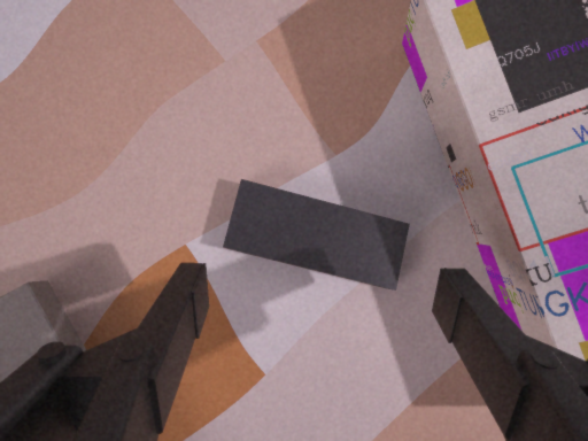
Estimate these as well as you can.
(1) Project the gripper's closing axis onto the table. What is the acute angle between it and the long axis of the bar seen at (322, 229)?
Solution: Approx. 13°
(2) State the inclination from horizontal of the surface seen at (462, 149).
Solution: Approx. 72°
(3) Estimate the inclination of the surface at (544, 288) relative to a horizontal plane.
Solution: Approx. 18°
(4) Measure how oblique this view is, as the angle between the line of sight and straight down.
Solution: Approx. 10°
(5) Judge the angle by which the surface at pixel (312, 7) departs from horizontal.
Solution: Approx. 0°
